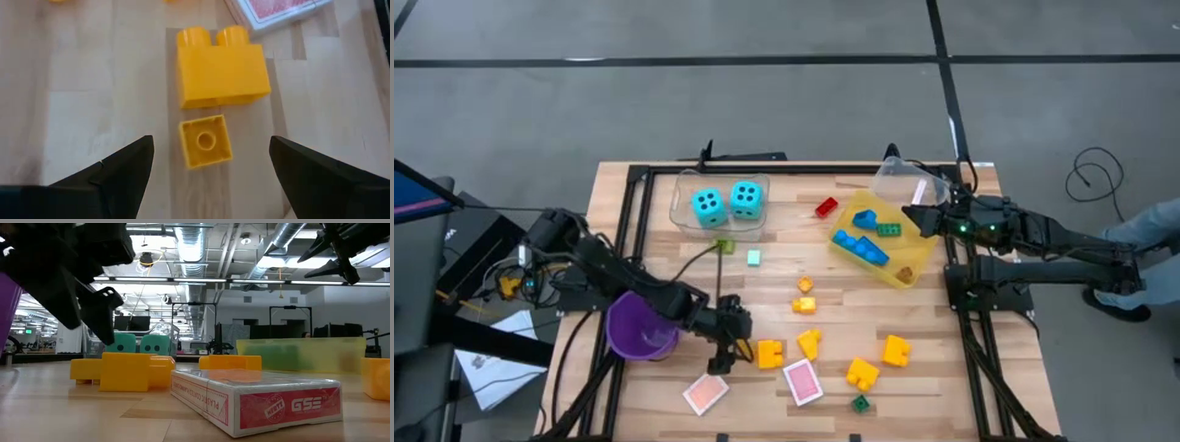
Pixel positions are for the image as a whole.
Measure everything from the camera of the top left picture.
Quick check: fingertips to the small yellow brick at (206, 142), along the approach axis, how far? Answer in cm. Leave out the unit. 2.9
